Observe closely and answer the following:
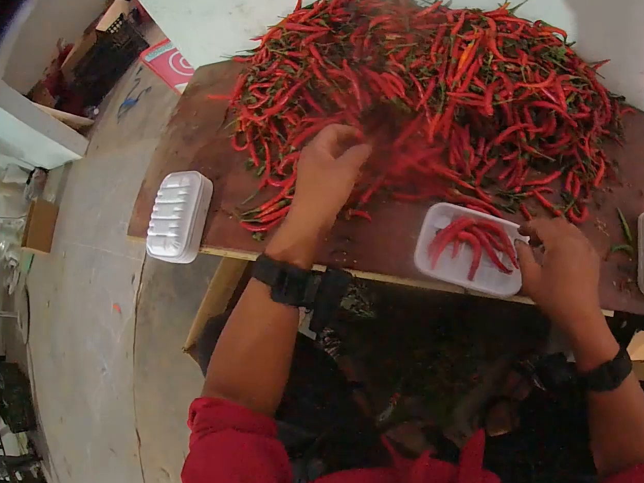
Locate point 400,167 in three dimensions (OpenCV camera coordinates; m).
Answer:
(0.098, -0.097, 0.397)

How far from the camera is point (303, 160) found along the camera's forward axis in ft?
1.020

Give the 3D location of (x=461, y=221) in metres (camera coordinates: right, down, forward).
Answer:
(0.167, -0.027, 0.359)

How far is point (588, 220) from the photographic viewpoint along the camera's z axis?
31.4 centimetres

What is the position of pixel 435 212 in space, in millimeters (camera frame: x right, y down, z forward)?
(137, -37, 368)

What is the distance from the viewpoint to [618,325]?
0.322 metres

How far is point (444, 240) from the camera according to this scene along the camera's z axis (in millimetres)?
359

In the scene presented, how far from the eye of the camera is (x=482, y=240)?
1.129 feet

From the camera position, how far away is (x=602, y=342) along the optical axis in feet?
0.609

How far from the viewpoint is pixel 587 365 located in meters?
0.193

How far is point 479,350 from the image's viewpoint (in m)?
0.599

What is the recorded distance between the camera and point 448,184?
0.372 meters
